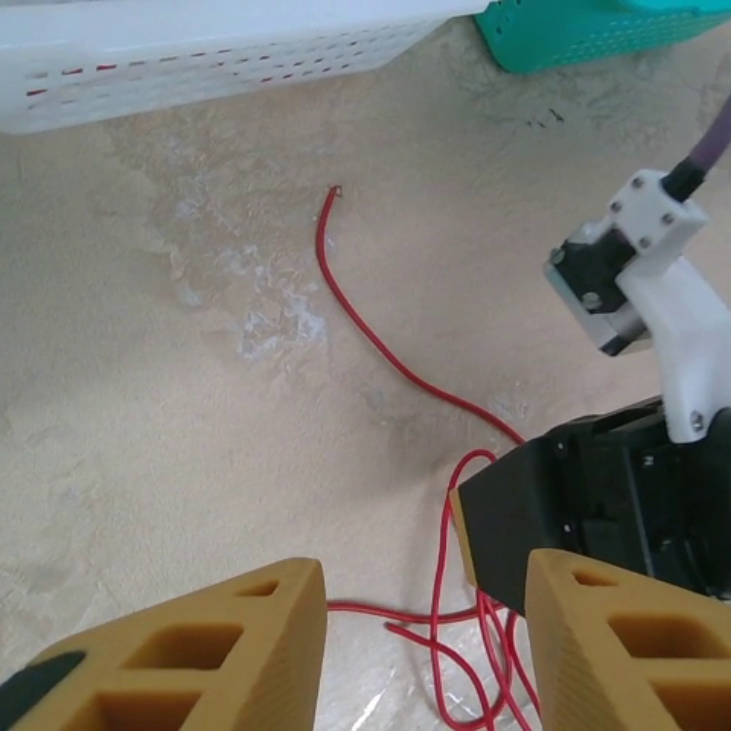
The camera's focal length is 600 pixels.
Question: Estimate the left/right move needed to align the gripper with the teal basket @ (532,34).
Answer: 60 millimetres to the right.

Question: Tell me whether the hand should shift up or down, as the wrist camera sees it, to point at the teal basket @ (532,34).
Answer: Up.

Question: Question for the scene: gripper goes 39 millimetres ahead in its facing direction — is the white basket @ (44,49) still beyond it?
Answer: Yes.

